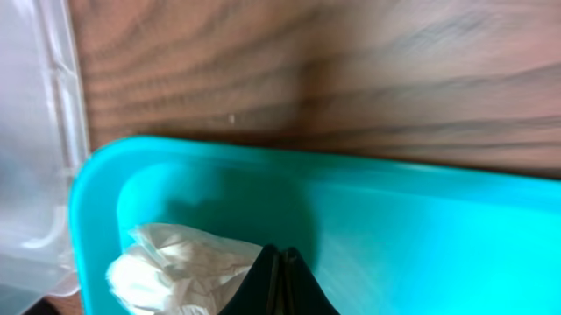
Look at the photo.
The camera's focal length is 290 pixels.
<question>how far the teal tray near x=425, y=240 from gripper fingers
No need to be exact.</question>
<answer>About 0.06 metres.</answer>
